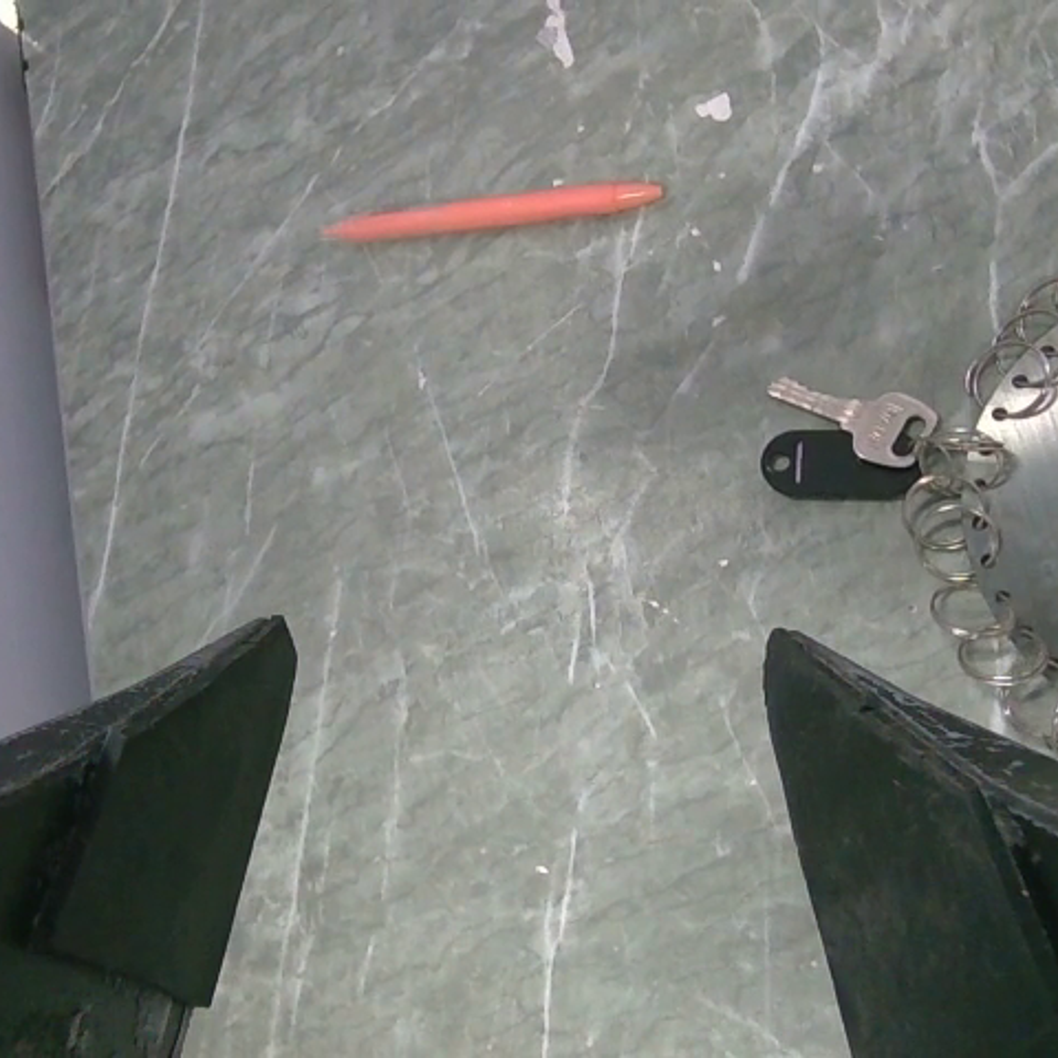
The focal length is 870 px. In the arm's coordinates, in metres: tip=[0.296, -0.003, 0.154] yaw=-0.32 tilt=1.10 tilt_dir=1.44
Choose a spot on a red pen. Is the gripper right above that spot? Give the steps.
Red pen: at (490, 212)
Where the gripper would land: (701, 675)
Error right in the picture ≈ -0.072 m
Error up in the picture ≈ 0.175 m
Picture right, in the arm's axes = (cos(yaw), sin(yaw)) = (cos(-0.32), sin(-0.32)) = (0.949, -0.315)
Picture up, in the arm's axes = (-sin(yaw), cos(yaw)) = (0.315, 0.949)
Move = error right × picture right + error up × picture up = -0.072 × (0.949, -0.315) + 0.175 × (0.315, 0.949) = (-0.013, 0.189) m
Target = tip + move = (0.296, -0.003) + (-0.013, 0.189) = (0.283, 0.186) m
Distance to move = √((-0.013)² + 0.189²) = 0.189 m
Lined up (within 0.02 m)? 0.189 ≥ 0.02, so no
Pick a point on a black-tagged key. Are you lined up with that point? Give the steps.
Black-tagged key: at (834, 444)
Where the gripper would land: (701, 675)
Error right in the picture ≈ 0.046 m
Error up in the picture ≈ 0.071 m
Picture right, in the arm's axes = (cos(yaw), sin(yaw)) = (cos(-0.32), sin(-0.32)) = (0.949, -0.315)
Picture up, in the arm's axes = (-sin(yaw), cos(yaw)) = (0.315, 0.949)
Move = error right × picture right + error up × picture up = 0.046 × (0.949, -0.315) + 0.071 × (0.315, 0.949) = (0.066, 0.053) m
Target = tip + move = (0.296, -0.003) + (0.066, 0.053) = (0.362, 0.050) m
Distance to move = √(0.066² + 0.053²) = 0.085 m
Lined up (within 0.02 m)? 0.085 ≥ 0.02, so no
